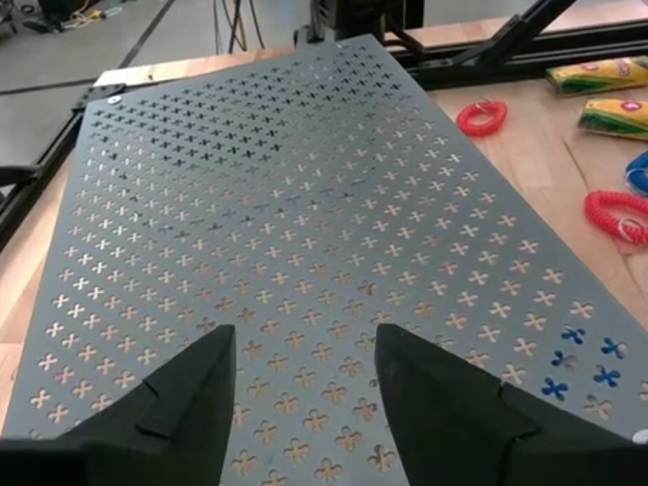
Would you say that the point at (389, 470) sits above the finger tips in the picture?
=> No.
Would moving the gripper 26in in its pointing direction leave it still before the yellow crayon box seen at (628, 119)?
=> No.
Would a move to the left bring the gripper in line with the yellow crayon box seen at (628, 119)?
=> No.
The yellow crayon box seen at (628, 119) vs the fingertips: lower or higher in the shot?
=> Higher.
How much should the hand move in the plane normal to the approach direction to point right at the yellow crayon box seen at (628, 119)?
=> Right: 12.0in / up: 1.4in.
